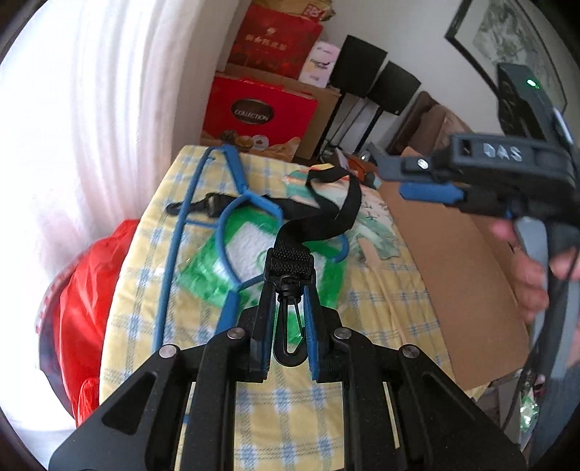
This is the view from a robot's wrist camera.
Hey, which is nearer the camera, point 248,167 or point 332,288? Point 332,288
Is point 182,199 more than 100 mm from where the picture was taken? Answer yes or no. Yes
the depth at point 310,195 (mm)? 305 mm
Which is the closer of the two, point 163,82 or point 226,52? Point 163,82
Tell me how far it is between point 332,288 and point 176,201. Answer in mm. 193 mm
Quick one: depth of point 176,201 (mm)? 230 mm
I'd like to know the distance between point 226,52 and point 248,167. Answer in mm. 443 mm
